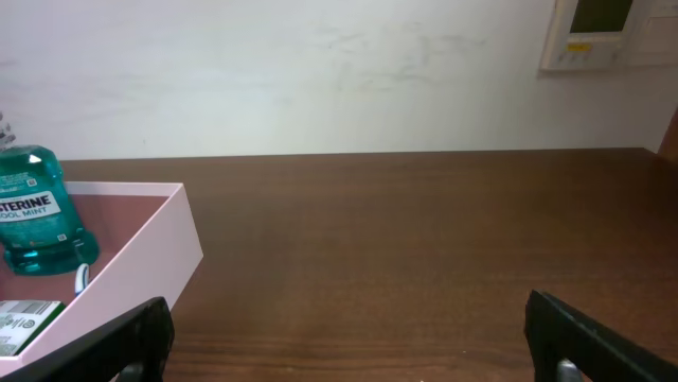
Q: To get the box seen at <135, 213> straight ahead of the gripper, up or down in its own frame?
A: down
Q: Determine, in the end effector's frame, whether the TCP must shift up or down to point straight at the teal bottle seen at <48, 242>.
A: down
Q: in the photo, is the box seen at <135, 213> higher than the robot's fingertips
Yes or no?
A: yes
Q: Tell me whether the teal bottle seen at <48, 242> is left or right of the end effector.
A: left
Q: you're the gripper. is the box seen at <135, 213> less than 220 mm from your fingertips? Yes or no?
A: no
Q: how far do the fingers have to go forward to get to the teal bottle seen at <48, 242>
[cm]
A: 21.7 cm
